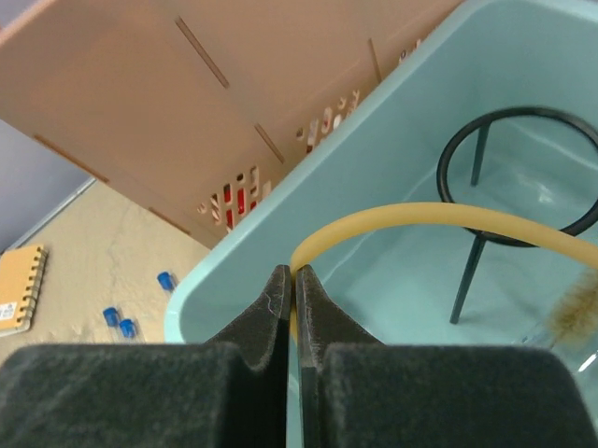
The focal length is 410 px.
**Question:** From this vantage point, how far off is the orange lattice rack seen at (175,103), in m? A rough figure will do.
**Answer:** 0.20 m

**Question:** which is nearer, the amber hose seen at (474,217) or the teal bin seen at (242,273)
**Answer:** The amber hose

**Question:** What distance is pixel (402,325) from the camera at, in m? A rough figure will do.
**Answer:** 0.32 m

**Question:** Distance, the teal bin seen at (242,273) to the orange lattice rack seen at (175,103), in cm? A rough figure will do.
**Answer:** 10 cm

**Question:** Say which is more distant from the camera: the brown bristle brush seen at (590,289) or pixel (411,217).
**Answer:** The brown bristle brush seen at (590,289)

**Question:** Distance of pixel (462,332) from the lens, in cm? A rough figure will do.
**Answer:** 30 cm

